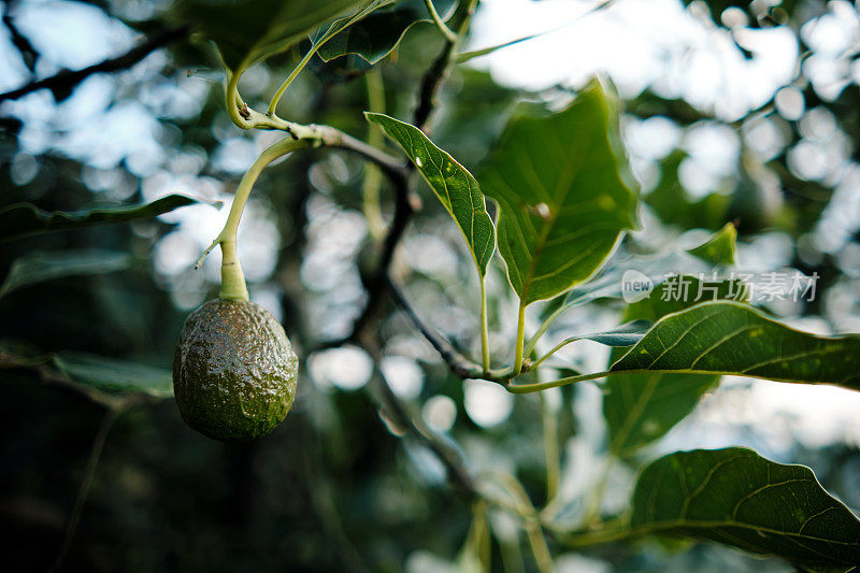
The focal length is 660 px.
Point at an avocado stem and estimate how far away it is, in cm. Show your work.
Location: (235, 215)
Edges: (218, 295), (285, 138)
Span in the image = sqrt((285 - 218)^2 + (295 - 138)^2) = 171 px
Actual span: about 7.9 cm
Depth = focal length * actual span / span in the image = 660 * 7.9 / 171 = 30.5 cm
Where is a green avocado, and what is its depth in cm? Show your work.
Location: (233, 371)
Edges: (227, 300), (240, 440)
Span in the image = sqrt((240 - 227)^2 + (440 - 300)^2) = 141 px
Actual span: about 6.6 cm
Depth = focal length * actual span / span in the image = 660 * 6.6 / 141 = 30.9 cm
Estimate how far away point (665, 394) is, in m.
0.482
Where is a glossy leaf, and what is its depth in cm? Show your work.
Location: (558, 196)
Edges: (541, 299), (584, 90)
Span in the image = sqrt((584 - 541)^2 + (299 - 90)^2) = 213 px
Actual span: about 9.1 cm
Depth = focal length * actual span / span in the image = 660 * 9.1 / 213 = 28.2 cm
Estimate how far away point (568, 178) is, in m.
0.271
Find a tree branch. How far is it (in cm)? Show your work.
Location: (446, 346)
Edges: (388, 288), (503, 385)
Span in the image = sqrt((503 - 388)^2 + (385 - 288)^2) = 150 px
Actual span: about 8.4 cm
Depth = focal length * actual span / span in the image = 660 * 8.4 / 150 = 37.0 cm
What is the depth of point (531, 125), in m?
0.260
